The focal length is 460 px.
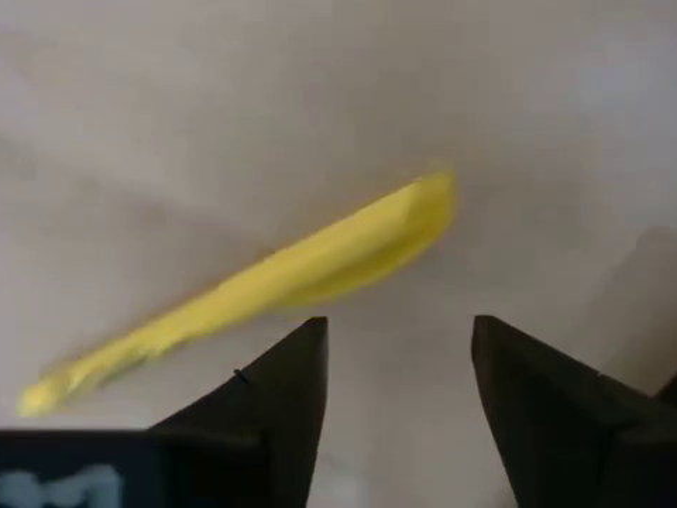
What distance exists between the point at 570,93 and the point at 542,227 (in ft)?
0.108

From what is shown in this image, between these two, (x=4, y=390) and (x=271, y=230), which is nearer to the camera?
(x=271, y=230)

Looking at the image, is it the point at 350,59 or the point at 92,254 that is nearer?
the point at 350,59

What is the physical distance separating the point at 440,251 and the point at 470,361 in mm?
38

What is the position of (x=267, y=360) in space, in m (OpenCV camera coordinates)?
(-0.012, 0.018, 0.079)

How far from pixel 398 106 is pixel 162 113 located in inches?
2.17

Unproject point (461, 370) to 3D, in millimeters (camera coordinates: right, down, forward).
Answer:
(37, 35, 136)

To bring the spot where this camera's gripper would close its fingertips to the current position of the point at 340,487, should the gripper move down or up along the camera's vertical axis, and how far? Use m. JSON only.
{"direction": "down", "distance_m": 0.064}

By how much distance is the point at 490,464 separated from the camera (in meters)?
0.153

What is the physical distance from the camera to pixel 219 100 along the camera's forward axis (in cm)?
10.6

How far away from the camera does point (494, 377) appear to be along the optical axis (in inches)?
3.52

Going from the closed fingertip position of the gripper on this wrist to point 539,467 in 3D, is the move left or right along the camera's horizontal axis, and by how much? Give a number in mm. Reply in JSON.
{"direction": "right", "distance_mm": 18}

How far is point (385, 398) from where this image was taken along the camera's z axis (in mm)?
142

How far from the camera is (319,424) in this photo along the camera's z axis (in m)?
0.092

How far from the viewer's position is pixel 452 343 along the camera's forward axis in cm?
13.2

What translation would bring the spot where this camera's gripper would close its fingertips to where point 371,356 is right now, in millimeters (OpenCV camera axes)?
(-5, 11, 27)

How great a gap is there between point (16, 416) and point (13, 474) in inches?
5.76

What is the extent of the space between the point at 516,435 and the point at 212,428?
5.4cm

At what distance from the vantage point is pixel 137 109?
0.355 feet

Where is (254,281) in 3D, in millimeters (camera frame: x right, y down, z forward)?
(-23, 7, 125)

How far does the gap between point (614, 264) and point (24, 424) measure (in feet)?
0.622

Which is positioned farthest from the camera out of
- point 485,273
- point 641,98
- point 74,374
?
point 74,374

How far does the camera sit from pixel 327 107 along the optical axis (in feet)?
0.347

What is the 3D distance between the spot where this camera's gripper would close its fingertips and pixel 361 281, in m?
0.021

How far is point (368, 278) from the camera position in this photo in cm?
12.4

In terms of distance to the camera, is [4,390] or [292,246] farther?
[4,390]

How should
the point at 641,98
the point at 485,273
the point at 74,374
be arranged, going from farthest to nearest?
the point at 74,374
the point at 485,273
the point at 641,98
